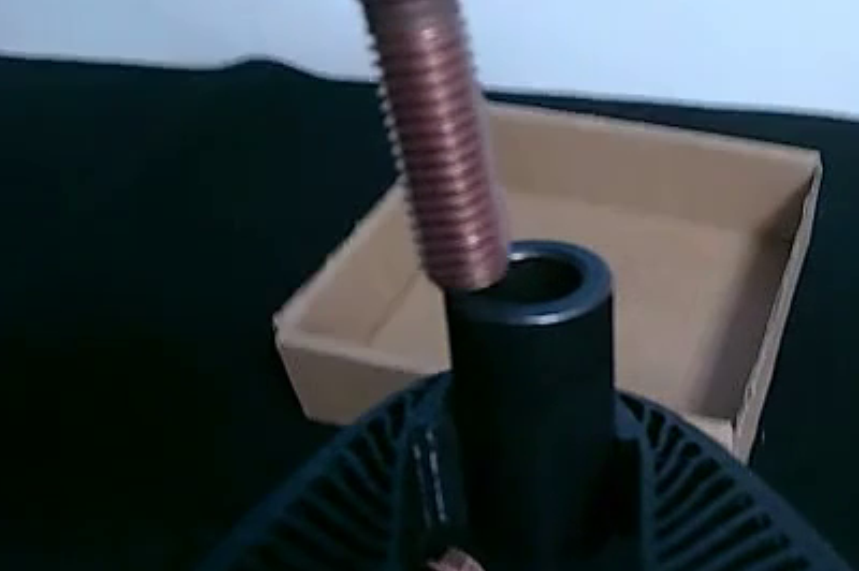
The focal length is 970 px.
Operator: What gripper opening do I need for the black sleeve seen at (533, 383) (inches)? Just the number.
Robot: 0.8
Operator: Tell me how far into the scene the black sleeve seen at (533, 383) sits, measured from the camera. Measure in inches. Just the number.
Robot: 4.3
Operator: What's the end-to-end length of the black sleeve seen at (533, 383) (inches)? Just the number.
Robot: 1.5
